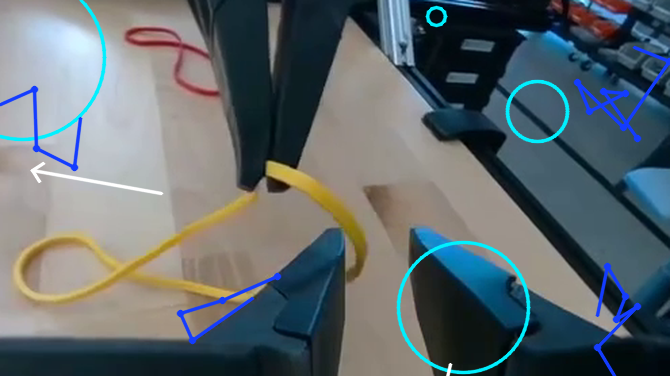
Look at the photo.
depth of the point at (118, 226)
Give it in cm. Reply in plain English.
Its depth is about 17.6 cm.
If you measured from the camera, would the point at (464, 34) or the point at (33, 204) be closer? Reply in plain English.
The nearer one is the point at (33, 204).
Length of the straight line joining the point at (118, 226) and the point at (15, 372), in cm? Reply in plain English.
My estimate is 15.3 cm.
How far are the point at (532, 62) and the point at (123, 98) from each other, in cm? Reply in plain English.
309.8 cm
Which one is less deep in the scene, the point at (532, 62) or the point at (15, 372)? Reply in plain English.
The point at (15, 372) is nearer.
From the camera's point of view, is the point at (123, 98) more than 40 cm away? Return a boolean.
false
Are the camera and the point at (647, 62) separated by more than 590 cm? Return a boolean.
false
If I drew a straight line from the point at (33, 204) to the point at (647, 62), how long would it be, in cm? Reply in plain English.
Just about 334.0 cm.
